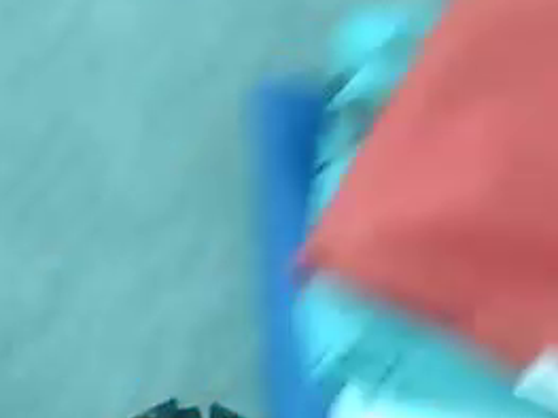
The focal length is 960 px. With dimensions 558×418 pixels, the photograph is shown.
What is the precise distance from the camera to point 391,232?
27.7 cm

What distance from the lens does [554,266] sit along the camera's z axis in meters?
0.277

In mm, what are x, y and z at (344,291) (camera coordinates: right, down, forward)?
(20, 25, 286)

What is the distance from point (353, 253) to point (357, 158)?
0.031 m

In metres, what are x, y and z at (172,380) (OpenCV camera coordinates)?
(-0.037, 0.059, 0.328)

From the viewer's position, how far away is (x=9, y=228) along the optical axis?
0.339 m

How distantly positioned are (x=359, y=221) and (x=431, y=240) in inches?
0.84

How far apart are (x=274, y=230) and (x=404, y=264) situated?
65 millimetres

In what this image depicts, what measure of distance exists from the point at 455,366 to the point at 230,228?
0.329 feet

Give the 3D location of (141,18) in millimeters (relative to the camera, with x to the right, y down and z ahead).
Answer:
(-51, -70, 365)

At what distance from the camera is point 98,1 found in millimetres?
366

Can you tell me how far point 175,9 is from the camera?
1.204 feet

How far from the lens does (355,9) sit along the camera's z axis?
0.372 meters

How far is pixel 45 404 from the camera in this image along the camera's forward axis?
1.060 ft

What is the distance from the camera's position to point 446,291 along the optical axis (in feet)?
0.903

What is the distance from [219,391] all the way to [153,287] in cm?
4.3

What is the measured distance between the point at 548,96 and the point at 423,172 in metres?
0.046

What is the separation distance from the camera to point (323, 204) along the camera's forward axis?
312 mm
